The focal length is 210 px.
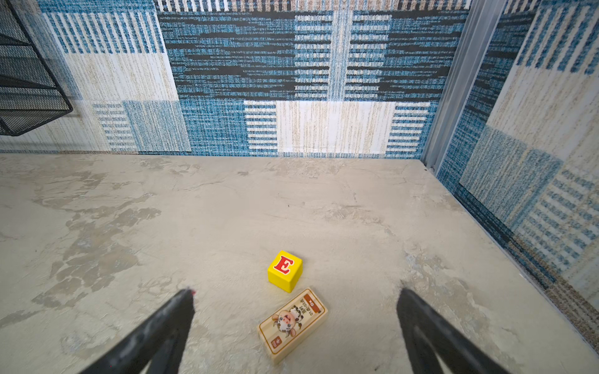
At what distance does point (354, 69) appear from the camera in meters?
0.416

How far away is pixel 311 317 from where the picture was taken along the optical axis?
18.9cm

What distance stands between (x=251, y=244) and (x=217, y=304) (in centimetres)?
7.7

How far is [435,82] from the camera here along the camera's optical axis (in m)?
0.420

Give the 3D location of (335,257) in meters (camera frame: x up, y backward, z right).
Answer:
(-0.084, -0.256, 0.047)

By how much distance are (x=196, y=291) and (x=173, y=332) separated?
0.530ft

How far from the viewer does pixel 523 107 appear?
297mm

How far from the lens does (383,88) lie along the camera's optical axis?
0.431m

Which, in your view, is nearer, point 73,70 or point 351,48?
point 351,48

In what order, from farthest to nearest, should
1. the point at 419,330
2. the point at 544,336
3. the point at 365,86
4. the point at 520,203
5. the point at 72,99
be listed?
the point at 72,99 → the point at 365,86 → the point at 520,203 → the point at 544,336 → the point at 419,330

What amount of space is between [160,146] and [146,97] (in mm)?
105

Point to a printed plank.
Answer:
(293, 323)

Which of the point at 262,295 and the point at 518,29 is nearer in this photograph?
the point at 262,295

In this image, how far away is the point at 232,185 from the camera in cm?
37.8

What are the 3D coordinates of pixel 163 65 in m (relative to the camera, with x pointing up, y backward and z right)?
(0.224, -0.426, -0.268)

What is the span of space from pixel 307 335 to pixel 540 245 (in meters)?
0.323

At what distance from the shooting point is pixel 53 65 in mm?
431

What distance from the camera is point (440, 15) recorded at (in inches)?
14.43
